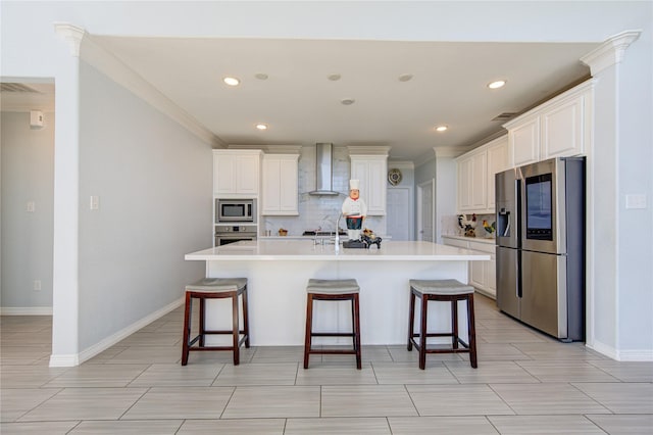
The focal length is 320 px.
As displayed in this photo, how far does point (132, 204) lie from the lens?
126 inches

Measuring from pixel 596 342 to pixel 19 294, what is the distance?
5928 millimetres

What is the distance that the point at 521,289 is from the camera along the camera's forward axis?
134 inches

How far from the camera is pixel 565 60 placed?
9.14ft

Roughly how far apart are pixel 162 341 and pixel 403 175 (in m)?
5.71

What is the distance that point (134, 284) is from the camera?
127 inches

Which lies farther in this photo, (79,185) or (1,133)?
(1,133)

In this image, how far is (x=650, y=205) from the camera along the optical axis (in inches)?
100

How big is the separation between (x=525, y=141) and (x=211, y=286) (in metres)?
3.49

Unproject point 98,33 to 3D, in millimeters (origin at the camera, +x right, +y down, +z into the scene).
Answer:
(-1722, -1391, 2445)

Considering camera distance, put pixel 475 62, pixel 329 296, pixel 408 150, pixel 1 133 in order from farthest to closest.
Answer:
pixel 408 150 → pixel 1 133 → pixel 475 62 → pixel 329 296

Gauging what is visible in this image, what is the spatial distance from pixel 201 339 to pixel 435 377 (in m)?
1.87

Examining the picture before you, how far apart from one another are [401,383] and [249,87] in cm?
300

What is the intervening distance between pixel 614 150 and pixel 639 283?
1058mm

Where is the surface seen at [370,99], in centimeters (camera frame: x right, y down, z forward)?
(50, -133, 365)

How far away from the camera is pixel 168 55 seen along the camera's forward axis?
2.72 meters

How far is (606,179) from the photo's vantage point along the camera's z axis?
2.62m

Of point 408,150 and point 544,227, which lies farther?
point 408,150

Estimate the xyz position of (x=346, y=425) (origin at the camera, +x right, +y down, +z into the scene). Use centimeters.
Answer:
(11, 111, 174)

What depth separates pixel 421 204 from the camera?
22.6 ft

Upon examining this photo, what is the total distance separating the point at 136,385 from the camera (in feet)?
7.07

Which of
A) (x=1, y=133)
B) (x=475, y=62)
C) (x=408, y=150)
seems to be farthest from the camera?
(x=408, y=150)

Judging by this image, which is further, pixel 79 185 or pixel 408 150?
pixel 408 150
